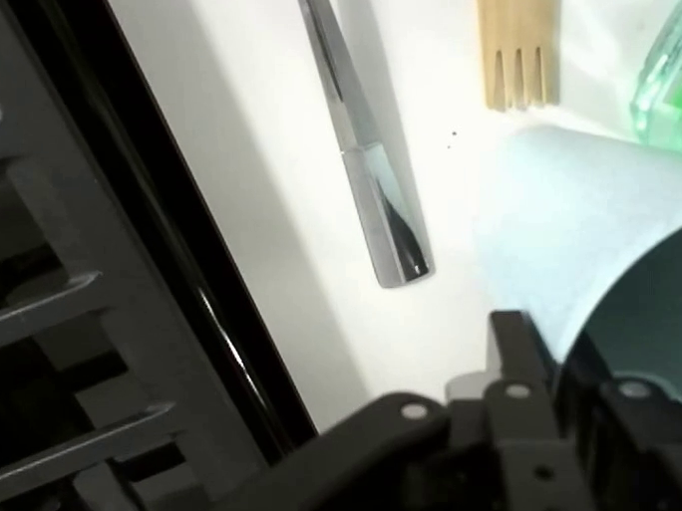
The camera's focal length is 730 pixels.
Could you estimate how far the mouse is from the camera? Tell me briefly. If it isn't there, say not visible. not visible
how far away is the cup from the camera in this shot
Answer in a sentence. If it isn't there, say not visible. From the look of it, the cup is 6.3 inches from the camera.
